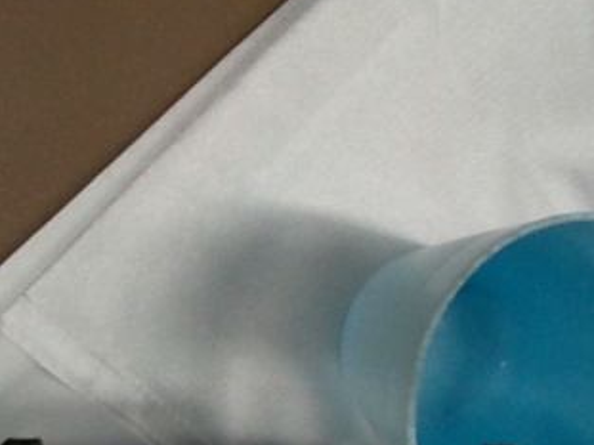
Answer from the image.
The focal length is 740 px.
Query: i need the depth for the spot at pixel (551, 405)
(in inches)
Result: The camera is 7.7 in from the spot at pixel (551, 405).
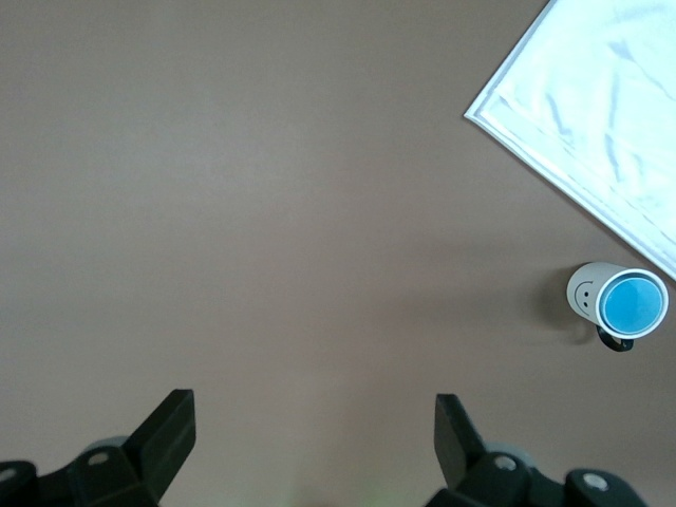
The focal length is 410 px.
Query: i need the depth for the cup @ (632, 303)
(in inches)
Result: The camera is 20.9 in from the cup @ (632, 303).
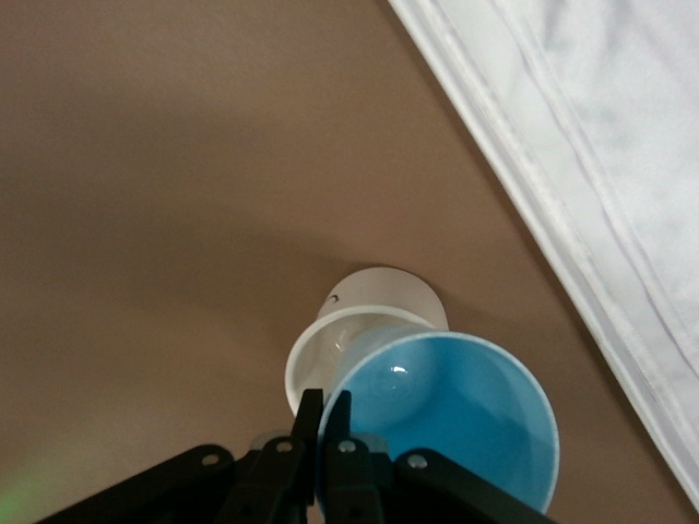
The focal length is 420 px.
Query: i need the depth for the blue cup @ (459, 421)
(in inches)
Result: The camera is 7.1 in from the blue cup @ (459, 421).
